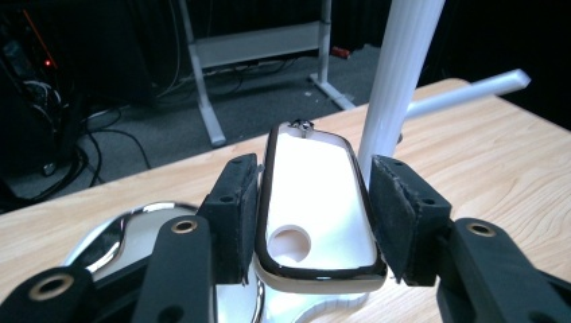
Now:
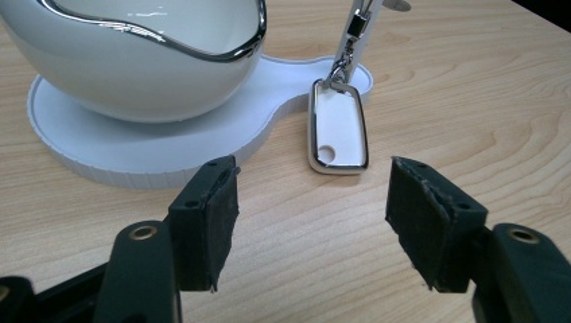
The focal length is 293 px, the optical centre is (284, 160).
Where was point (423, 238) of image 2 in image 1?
on the gripper
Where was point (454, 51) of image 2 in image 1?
[451, 190]
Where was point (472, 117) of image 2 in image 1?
hidden
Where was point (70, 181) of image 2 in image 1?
out of view
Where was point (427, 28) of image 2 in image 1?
[421, 163]
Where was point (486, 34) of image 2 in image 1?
[481, 155]
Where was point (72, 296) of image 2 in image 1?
on the gripper
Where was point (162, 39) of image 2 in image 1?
out of view
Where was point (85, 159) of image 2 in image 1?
out of view
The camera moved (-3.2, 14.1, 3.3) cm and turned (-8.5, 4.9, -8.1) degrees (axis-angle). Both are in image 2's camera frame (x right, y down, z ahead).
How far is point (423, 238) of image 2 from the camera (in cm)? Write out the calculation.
Match in image 1: it moves with the camera, so can't triangulate
Estimated depth ≈ 8.1 cm
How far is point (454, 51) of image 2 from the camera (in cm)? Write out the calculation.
Match in image 1: (451, 190)
Lens distortion: small
With the camera's turn undone = (451, 190) rotated by (8.5, -4.9, 8.1) degrees = (415, 167)
Shift in y = 167 − 51 = 116 px
Pixels from centre = 167 − 160 = 7 px
Depth = (focal length × move down − pixels from centre × move ahead) ÷ shift = (293 × 14.1 − 7 × 3.3) ÷ 116 = (4131.3 − 23.1) ÷ 116 = 4108.2 ÷ 116 = 35.4 cm
